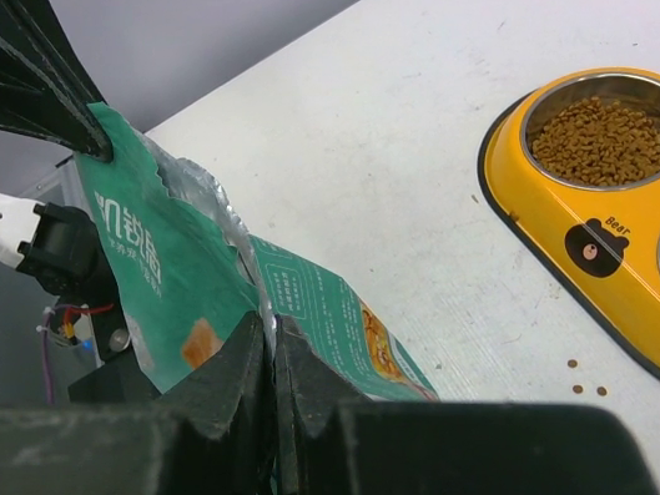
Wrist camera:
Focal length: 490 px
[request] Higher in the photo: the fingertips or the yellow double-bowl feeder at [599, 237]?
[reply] the yellow double-bowl feeder at [599, 237]
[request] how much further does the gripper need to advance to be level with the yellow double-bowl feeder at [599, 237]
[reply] 203 millimeters
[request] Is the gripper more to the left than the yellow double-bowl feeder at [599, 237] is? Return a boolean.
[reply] true
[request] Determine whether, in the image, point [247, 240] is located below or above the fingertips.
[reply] above
